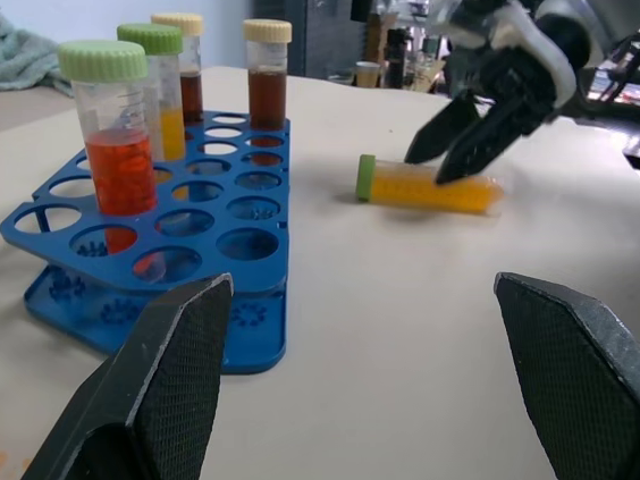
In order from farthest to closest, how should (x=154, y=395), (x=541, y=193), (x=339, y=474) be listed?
1. (x=541, y=193)
2. (x=339, y=474)
3. (x=154, y=395)

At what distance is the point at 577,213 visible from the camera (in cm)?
36.1

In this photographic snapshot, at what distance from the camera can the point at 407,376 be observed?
0.19 m

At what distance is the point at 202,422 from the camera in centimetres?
7.9

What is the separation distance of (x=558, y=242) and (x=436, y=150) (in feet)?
0.40

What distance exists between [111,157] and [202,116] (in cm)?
16.1

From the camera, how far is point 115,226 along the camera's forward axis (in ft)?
0.68

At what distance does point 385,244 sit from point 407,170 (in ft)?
0.25

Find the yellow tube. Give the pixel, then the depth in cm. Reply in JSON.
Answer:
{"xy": [427, 188], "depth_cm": 33.8}

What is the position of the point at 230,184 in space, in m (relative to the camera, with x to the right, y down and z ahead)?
(-0.051, -0.031, 0.254)

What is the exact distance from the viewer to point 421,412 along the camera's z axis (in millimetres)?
177

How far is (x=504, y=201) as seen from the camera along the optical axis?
14.52 inches

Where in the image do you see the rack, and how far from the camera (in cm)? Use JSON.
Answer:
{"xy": [169, 243], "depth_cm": 19.5}

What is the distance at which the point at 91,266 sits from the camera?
0.582 feet

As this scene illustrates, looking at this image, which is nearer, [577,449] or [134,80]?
[577,449]

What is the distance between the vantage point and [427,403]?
18.1 cm

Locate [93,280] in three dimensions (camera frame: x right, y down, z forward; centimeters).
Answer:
(-8.9, 1.6, 17.4)

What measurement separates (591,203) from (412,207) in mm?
169

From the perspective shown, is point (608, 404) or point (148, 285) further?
point (148, 285)
